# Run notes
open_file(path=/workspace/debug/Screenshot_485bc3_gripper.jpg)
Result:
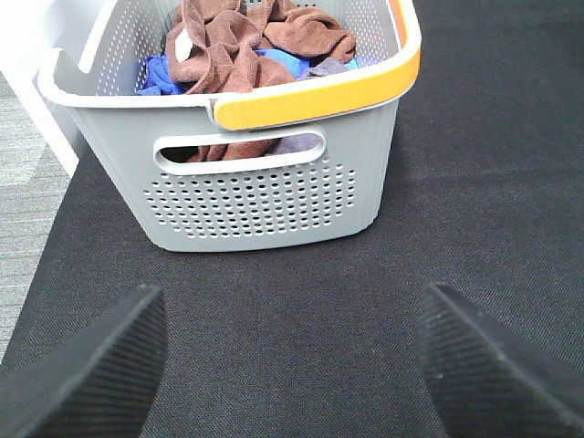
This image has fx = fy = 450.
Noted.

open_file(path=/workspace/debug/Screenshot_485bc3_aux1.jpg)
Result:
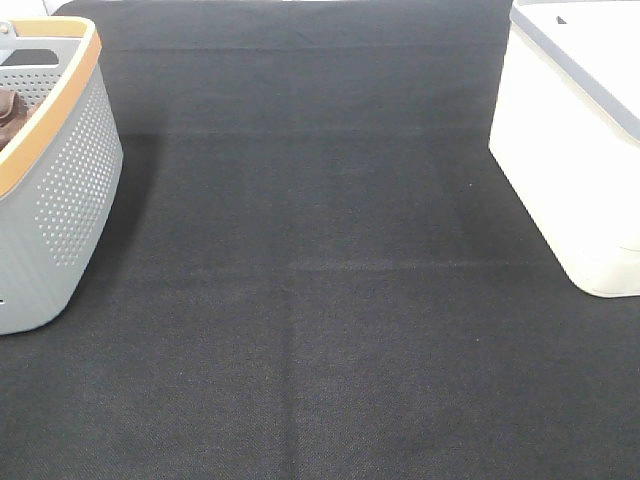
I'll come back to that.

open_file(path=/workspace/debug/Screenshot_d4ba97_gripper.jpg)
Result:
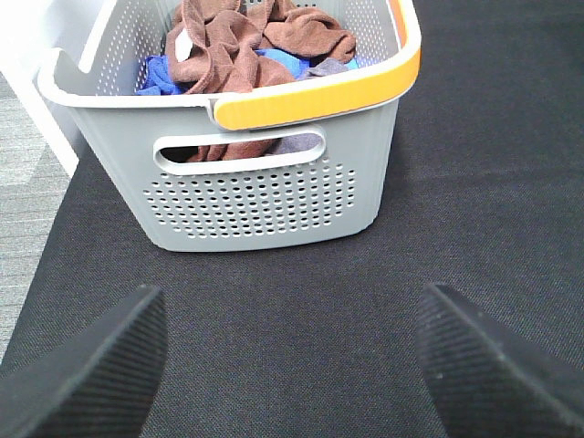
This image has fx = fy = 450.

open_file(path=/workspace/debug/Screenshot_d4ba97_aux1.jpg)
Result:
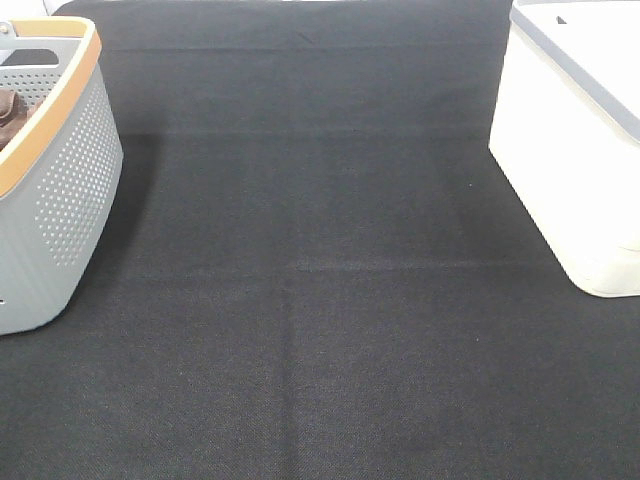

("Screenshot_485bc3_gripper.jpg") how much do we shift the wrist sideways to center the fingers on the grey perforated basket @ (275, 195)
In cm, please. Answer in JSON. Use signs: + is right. {"right_cm": -0.9}
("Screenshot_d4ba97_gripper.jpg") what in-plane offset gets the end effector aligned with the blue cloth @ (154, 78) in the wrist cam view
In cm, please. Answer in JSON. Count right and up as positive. {"right_cm": -14.1, "up_cm": 2.1}
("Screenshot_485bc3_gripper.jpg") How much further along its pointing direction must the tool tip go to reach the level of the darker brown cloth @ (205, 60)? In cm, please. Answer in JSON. {"estimate_cm": 34.6}
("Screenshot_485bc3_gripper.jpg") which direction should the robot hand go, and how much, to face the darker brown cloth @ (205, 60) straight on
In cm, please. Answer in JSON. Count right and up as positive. {"right_cm": -7.5, "up_cm": 4.3}
